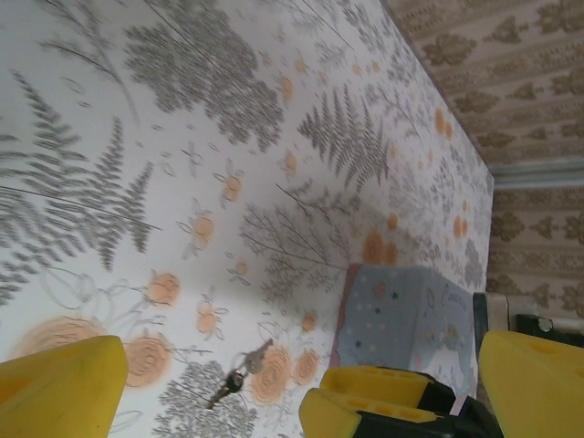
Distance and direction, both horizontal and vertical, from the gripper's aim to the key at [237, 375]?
4.2 centimetres to the left; 13.1 centimetres down.
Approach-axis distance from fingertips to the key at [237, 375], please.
10.3 centimetres.
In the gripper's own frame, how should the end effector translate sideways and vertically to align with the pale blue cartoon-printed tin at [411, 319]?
9.2 centimetres to the right; 12.7 centimetres down.
